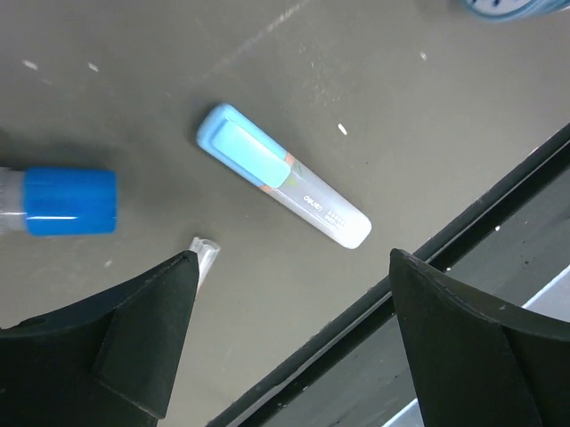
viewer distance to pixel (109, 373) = 79 millimetres.
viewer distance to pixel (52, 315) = 80 millimetres.
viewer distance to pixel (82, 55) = 137 millimetres.
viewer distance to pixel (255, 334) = 233 millimetres.
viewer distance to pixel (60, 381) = 63 millimetres.
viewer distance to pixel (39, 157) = 145 millimetres.
